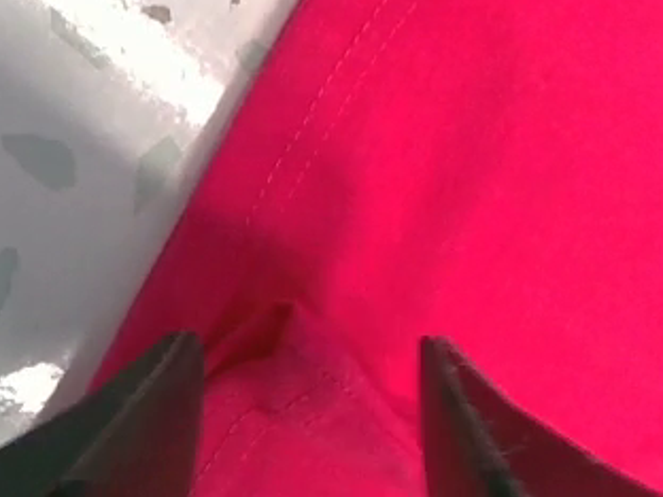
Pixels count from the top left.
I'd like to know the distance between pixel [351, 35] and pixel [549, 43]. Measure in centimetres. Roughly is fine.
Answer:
5 centimetres
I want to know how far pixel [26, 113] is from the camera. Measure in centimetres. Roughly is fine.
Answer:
14 centimetres
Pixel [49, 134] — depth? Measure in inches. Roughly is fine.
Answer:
6 inches
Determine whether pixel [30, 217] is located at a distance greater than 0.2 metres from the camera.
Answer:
No
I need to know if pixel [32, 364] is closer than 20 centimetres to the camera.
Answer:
Yes
